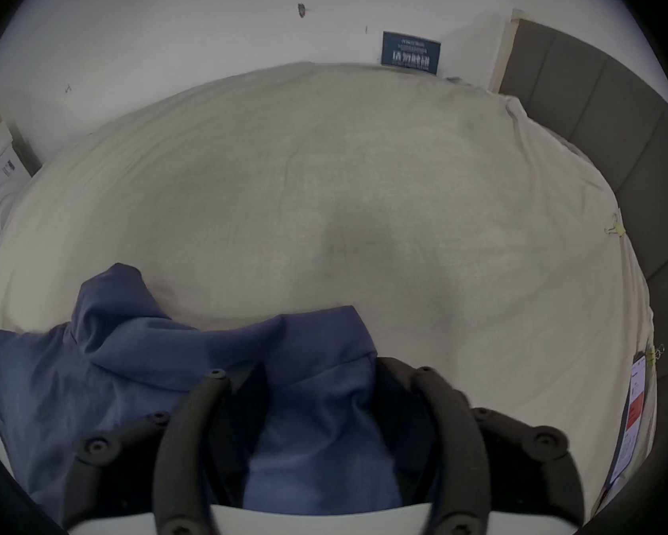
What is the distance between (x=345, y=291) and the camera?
12.6 centimetres

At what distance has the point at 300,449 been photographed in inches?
3.37

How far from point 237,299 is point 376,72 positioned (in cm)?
56.3

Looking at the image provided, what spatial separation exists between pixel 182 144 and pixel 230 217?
0.177m

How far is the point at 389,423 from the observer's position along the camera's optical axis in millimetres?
88

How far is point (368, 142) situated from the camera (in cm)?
20.0

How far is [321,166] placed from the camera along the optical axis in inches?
7.06

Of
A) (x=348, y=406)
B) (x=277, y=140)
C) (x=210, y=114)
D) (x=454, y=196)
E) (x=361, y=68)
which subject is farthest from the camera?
(x=361, y=68)

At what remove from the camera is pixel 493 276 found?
0.130m

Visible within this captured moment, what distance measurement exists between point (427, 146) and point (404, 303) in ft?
0.572

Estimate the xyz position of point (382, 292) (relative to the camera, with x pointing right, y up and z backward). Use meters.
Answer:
(0.027, -0.014, -0.126)

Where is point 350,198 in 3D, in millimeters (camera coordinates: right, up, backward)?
(13, 50, -160)

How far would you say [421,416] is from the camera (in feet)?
0.214

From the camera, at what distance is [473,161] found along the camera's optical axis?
0.193 meters

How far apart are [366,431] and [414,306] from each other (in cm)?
7.2

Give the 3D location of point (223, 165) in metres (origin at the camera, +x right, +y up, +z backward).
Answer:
(-0.104, 0.097, -0.184)

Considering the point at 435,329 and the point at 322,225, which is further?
the point at 322,225

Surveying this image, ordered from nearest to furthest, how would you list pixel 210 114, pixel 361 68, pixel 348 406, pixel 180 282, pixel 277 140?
pixel 348 406 → pixel 180 282 → pixel 277 140 → pixel 210 114 → pixel 361 68

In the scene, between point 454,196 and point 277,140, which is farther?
point 277,140

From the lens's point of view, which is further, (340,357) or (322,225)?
(322,225)

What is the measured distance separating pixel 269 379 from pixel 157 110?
1.964ft

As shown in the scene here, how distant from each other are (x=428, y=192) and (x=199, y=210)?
184 millimetres

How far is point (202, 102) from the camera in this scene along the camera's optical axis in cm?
30.2
